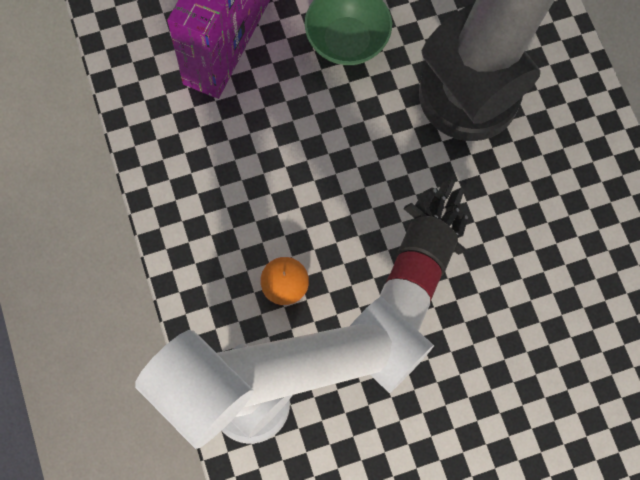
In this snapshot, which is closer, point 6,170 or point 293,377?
point 293,377

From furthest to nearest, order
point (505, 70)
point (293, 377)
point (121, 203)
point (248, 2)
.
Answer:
point (121, 203) > point (248, 2) > point (505, 70) > point (293, 377)

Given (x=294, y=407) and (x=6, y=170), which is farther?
(x=6, y=170)

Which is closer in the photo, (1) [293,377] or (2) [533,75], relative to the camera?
(1) [293,377]

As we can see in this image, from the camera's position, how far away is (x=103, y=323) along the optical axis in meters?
2.07

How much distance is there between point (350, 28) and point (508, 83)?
0.27 m

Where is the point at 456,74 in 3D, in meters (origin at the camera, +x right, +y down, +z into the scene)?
(0.168, -0.204, 1.253)

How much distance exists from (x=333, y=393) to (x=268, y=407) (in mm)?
167

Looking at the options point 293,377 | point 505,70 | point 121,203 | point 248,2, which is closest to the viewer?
point 293,377

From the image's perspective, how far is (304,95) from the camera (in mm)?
1371

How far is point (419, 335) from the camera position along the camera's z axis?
1.10m

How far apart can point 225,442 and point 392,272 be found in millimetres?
296

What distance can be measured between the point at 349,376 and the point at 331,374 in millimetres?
35

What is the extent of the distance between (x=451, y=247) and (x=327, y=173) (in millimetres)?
235

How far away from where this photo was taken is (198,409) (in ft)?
2.87

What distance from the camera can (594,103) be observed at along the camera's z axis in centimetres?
137.5

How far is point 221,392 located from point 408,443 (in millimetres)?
418

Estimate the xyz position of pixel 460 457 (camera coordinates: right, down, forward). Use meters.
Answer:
(0.170, 0.263, 1.229)

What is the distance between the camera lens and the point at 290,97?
1.37 meters

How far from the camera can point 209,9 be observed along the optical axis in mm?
1214

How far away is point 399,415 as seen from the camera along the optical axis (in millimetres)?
1243

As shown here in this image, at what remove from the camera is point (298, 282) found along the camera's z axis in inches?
48.81

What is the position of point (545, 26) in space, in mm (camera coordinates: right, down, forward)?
(313, -296, 1410)
